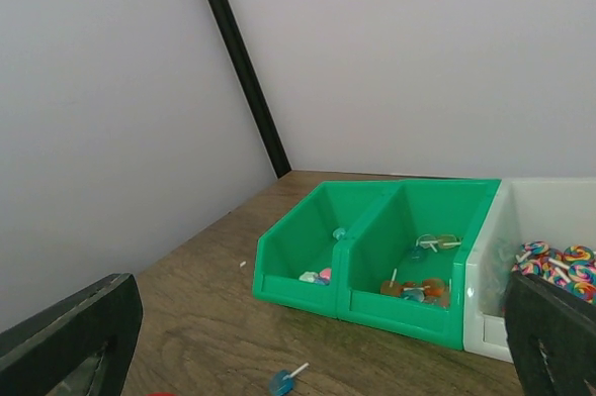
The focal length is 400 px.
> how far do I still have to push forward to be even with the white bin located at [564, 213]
25.6 centimetres.
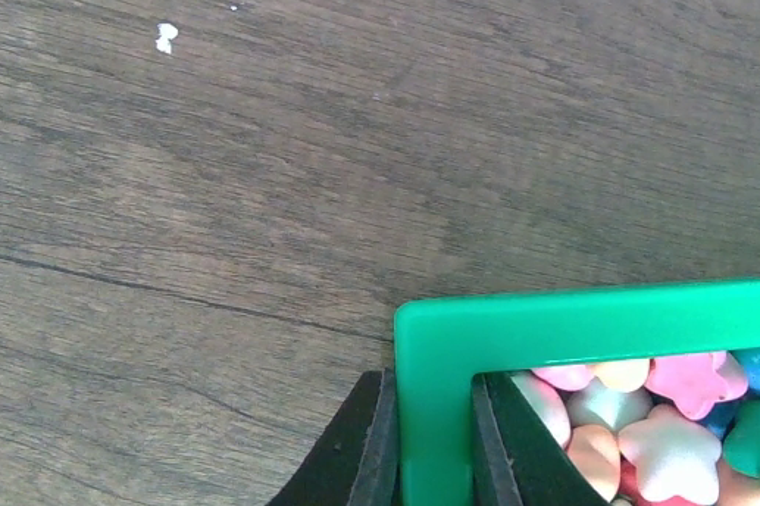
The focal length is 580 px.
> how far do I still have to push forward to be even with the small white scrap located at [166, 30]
8.7 centimetres.
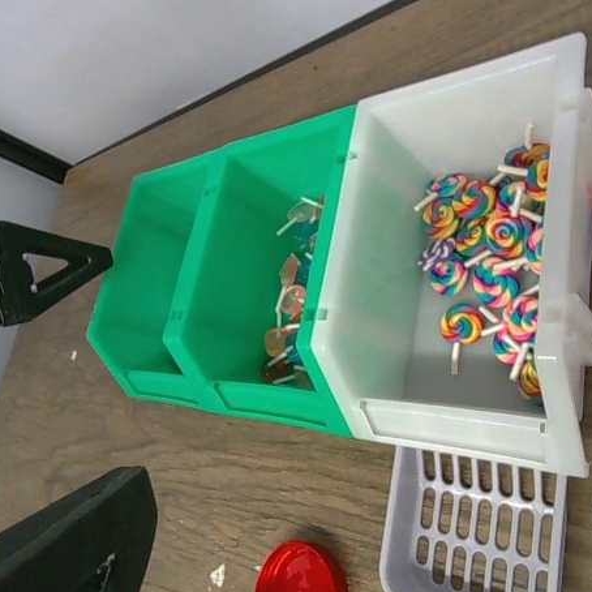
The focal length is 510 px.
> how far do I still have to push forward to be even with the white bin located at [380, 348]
17.5 centimetres.
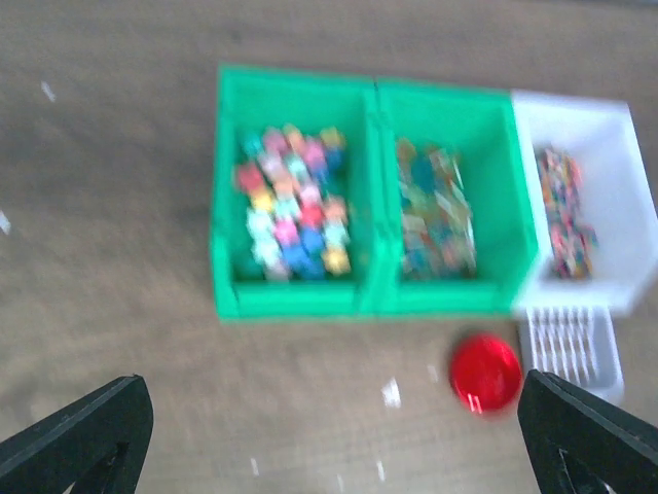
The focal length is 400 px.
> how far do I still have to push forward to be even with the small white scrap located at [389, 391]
18.6 centimetres.
